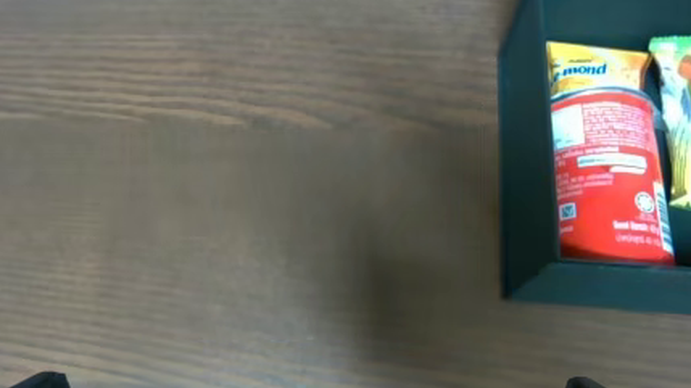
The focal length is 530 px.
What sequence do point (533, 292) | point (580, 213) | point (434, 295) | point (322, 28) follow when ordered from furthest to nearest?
1. point (322, 28)
2. point (434, 295)
3. point (533, 292)
4. point (580, 213)

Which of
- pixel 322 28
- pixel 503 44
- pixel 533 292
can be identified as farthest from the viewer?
pixel 322 28

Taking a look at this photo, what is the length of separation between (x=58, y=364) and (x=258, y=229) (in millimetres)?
149

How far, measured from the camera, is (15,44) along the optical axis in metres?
0.410

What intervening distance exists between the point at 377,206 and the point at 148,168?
161mm

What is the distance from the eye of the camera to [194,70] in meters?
0.393

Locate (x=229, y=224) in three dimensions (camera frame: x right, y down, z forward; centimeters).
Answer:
(-7.7, 2.0, 34.0)

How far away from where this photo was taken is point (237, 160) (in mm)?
360

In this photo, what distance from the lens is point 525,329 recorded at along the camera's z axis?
1.012 feet

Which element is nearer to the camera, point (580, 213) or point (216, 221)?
point (580, 213)

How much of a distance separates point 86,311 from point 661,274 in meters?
0.319

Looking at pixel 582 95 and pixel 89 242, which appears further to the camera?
pixel 89 242

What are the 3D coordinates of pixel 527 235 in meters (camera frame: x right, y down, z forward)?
(0.097, 0.023, 0.286)

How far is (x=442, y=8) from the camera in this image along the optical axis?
408 millimetres

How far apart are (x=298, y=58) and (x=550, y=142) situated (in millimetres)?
200

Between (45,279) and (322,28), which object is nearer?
(45,279)

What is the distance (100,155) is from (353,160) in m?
0.181

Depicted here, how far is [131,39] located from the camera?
1.338 ft

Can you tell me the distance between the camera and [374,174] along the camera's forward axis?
0.352 m

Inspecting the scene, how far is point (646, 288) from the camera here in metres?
0.268

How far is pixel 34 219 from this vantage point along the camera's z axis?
346 millimetres

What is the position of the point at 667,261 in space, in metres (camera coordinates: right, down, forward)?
(0.154, 0.033, 0.260)

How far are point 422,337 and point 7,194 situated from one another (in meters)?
0.301
